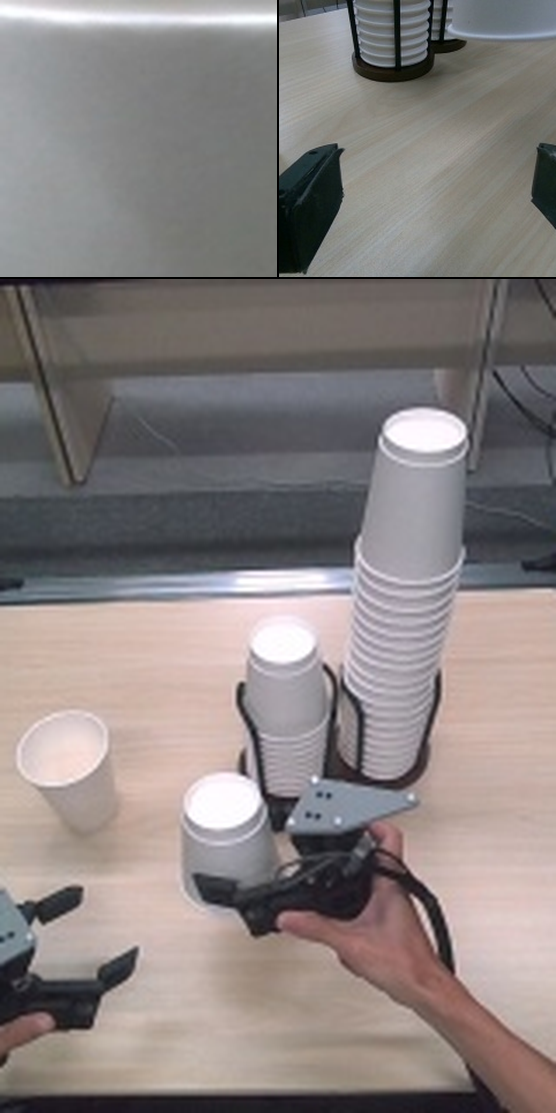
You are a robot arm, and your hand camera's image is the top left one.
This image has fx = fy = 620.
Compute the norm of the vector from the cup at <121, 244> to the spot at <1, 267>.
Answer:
Roughly 1.0 cm.
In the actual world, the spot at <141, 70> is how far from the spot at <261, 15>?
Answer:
Roughly 1.0 cm in a straight line.
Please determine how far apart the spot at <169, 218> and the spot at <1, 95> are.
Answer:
I get 1.6 cm.
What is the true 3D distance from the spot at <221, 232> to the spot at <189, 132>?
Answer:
About 0.9 cm, straight-line.
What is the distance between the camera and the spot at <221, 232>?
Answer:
Looks like 5.2 cm.
